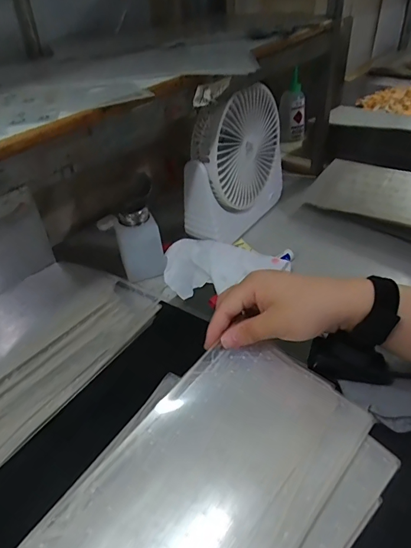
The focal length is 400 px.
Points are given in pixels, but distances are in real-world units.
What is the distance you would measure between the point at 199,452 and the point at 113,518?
0.257 ft

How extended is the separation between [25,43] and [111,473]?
21.00 inches

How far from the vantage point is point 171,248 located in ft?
1.901

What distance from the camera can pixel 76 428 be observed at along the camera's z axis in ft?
1.909

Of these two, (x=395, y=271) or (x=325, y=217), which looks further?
(x=325, y=217)

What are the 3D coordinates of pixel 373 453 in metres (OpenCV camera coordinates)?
(0.140, 0.149, 0.335)

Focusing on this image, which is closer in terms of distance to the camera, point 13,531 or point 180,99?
point 180,99

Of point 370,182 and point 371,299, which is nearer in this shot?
point 371,299

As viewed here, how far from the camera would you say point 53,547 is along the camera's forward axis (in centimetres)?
27.8

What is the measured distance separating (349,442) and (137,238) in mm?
334

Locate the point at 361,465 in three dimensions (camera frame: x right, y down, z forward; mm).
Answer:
(127, 156, 328)

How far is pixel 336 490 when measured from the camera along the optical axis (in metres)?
0.312

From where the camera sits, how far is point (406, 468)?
1.075 feet

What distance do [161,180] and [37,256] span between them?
0.355 m

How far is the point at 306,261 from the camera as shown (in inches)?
23.40

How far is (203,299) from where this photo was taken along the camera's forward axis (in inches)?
19.74

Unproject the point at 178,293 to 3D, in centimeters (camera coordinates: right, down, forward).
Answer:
(-3.6, 2.6, 52.0)

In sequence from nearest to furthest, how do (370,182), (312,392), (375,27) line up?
(312,392), (370,182), (375,27)

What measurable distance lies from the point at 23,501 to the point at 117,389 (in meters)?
0.181

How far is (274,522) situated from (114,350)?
0.225 meters

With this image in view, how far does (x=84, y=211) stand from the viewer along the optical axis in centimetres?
70.8

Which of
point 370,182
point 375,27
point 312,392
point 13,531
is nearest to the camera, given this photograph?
point 312,392

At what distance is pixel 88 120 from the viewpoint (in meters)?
0.315
